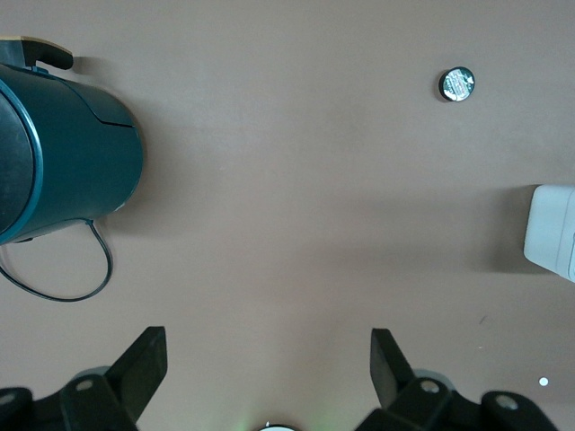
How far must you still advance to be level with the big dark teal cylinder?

24.7 cm

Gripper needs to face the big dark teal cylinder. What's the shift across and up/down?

Left: 25.3 cm and up: 10.8 cm

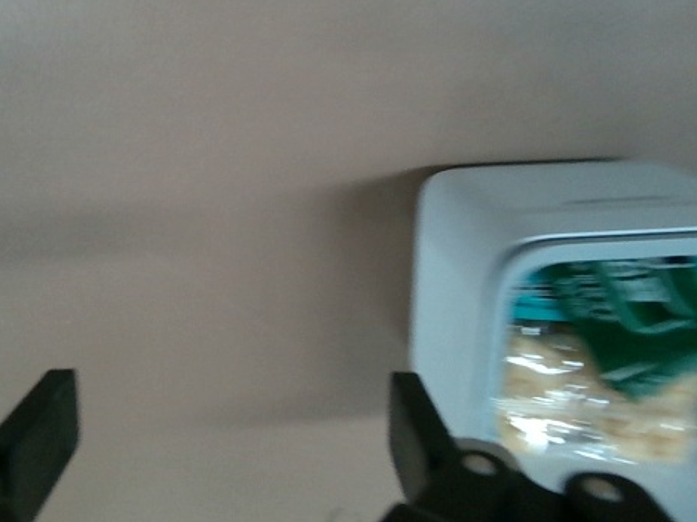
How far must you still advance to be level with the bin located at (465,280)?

9.1 cm

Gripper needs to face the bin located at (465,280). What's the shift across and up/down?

Right: 9.7 cm and up: 1.7 cm

